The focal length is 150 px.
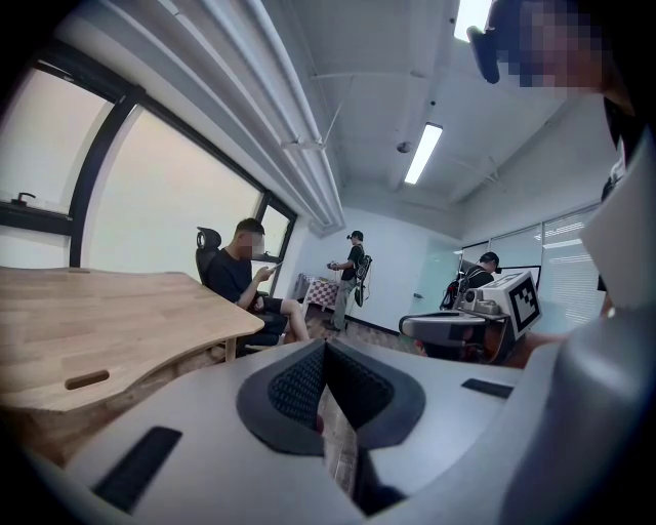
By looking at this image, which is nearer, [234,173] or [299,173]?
[234,173]

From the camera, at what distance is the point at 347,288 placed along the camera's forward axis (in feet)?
8.786

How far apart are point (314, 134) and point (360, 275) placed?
2125 mm

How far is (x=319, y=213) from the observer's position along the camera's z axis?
2967mm

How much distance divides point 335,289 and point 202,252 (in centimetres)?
232.3

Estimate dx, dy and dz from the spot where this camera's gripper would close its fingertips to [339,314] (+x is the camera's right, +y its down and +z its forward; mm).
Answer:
(262, 874, 2570)

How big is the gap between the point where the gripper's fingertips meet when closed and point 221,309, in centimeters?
77.2

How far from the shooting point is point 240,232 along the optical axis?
0.934m

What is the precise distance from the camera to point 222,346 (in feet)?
3.763

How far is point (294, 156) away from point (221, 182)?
29.26 inches

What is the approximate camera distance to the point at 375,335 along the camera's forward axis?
283.0 cm

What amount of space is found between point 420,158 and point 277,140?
1.798 m

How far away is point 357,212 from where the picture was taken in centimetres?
347.1

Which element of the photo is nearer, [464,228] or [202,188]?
[202,188]

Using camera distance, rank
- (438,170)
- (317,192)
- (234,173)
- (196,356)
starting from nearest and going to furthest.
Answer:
(196,356) → (234,173) → (317,192) → (438,170)

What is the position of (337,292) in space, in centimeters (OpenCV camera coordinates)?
(23.3, 54.0, 272.7)

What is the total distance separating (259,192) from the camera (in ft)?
5.801

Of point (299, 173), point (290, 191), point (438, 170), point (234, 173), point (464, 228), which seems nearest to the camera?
point (234, 173)

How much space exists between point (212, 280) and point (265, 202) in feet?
4.528

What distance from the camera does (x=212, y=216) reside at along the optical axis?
1261 mm

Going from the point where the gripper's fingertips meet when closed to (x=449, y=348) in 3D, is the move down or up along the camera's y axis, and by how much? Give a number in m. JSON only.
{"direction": "down", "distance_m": 0.054}

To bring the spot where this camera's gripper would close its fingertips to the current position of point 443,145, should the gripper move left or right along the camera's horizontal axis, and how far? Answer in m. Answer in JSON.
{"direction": "right", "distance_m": 1.825}

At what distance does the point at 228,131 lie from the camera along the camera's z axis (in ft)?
2.594

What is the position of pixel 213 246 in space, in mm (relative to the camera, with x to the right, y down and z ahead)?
(-805, -117, 978)

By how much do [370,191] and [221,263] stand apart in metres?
3.565

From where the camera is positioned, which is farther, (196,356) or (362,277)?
(362,277)

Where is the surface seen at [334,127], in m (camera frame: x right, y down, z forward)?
(0.169, -2.286, 2.116)
